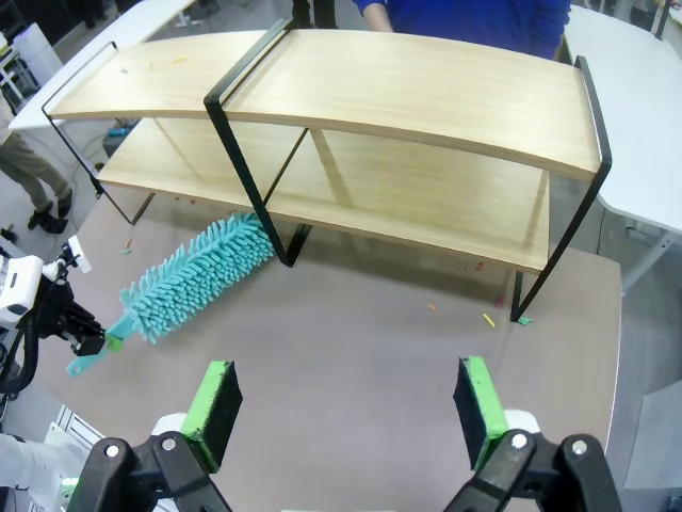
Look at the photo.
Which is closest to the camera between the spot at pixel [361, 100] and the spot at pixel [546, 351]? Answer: The nearer one is the spot at pixel [361, 100].
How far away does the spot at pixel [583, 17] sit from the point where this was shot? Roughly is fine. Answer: It's roughly 108 cm from the lens.
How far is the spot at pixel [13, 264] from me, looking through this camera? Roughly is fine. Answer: About 35 cm from the camera.
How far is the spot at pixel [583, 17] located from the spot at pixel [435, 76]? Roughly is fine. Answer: Around 134 cm.
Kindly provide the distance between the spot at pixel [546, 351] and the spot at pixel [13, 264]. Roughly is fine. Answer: Best guess: 77 cm.
